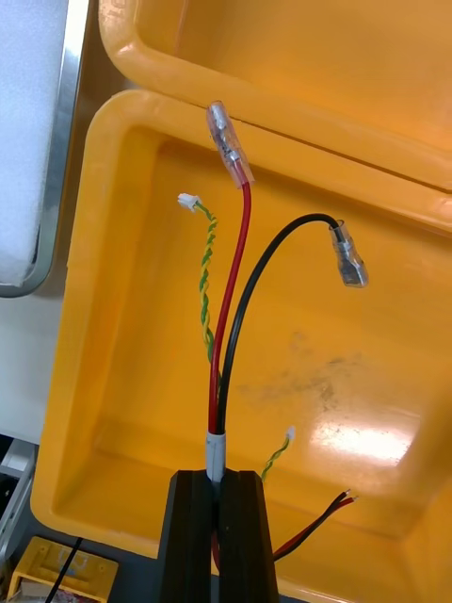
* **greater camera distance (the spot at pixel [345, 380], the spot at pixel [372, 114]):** the spot at pixel [345, 380]
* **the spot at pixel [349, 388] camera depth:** 29 cm
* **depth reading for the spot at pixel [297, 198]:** 24 cm
